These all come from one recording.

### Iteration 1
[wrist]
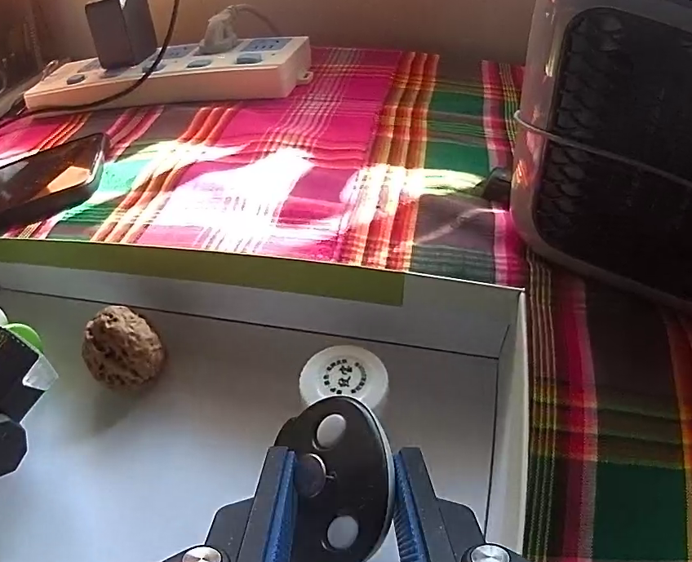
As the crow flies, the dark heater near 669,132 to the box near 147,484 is 20.9 cm.
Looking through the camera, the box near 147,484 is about 14.3 cm away.
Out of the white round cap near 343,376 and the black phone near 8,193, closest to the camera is the white round cap.

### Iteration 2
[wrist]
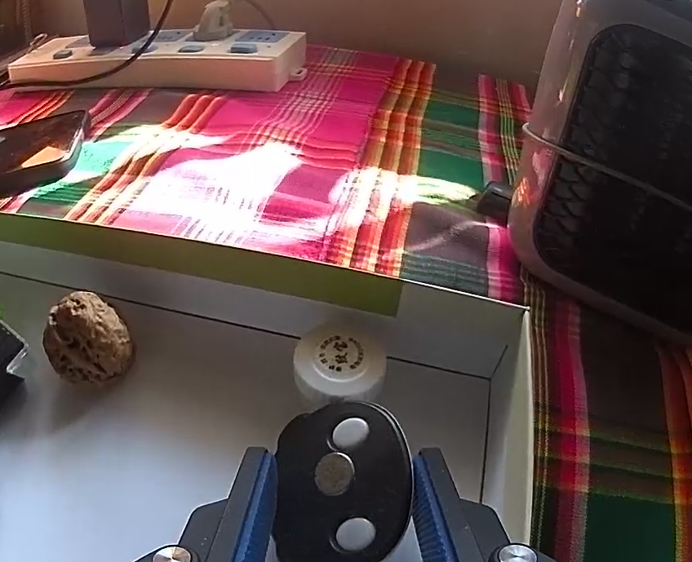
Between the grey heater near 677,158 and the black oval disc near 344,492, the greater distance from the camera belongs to the grey heater.
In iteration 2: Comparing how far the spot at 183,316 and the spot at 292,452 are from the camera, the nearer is the spot at 292,452.
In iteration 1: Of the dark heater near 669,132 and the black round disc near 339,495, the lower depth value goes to the black round disc.
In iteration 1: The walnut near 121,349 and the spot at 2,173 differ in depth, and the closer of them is the walnut near 121,349.
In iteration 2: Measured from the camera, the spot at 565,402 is 16.0 cm away.
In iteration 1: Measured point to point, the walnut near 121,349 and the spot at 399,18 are 40.0 cm apart.
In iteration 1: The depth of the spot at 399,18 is 42.2 cm.
